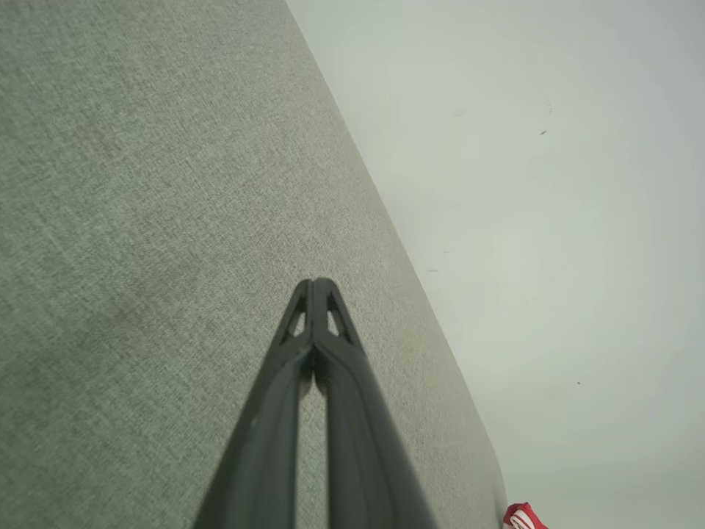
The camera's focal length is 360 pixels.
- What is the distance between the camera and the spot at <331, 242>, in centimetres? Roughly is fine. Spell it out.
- Twenty-seven centimetres
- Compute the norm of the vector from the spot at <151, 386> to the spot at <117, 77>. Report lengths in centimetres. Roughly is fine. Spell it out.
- Thirteen centimetres
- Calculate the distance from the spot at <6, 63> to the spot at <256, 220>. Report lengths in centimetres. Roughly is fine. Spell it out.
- Twelve centimetres
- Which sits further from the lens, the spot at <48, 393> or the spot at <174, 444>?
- The spot at <174, 444>
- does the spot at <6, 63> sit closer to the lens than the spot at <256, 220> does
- Yes
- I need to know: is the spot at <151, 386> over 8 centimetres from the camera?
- Yes
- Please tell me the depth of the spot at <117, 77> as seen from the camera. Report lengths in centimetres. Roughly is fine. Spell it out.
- Fourteen centimetres
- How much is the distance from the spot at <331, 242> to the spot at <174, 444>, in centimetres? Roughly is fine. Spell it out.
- Eighteen centimetres
